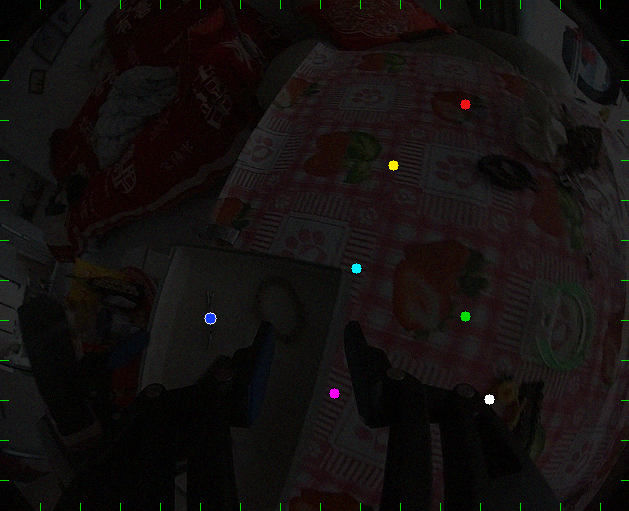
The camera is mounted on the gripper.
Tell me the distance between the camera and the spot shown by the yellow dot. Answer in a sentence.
That's 22.2 centimeters.
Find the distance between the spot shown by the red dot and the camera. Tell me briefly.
Around 21.1 centimeters.
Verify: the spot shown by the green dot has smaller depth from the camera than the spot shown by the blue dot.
Yes.
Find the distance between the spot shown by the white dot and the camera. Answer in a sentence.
It's 13.1 centimeters away.
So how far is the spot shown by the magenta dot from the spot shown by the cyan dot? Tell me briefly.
Looks like 10.8 centimeters.
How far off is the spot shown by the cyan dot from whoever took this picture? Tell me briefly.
20.7 centimeters.
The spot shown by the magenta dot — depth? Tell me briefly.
18.0 centimeters or so.
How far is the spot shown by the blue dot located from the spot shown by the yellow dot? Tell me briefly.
approx 24.6 centimeters
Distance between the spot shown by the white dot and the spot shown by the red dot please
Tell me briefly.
Close to 33.4 centimeters.
